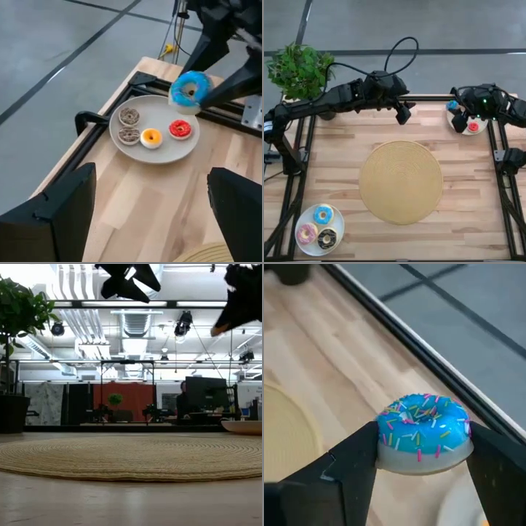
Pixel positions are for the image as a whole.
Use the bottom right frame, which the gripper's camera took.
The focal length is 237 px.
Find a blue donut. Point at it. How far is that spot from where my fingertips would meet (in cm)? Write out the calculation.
Where the fingertips would meet: at (426, 433), depth ≈ 10.9 cm
Blue donut: at (424, 433), depth ≈ 8.7 cm
Forward = object depth − fingertip depth = 8.7 − 10.9 = -2.2 cm
Right of the fingertips ≈ -0.3 cm
Down from the fingertips ≈ -0.4 cm
Straight-line distance = √(forward² + right² + down²) = √((-2.2)² + (-0.3)² + (-0.4)²) = 2.3 cm
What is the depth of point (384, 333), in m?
0.483
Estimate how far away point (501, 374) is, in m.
1.501
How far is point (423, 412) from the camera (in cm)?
10.8
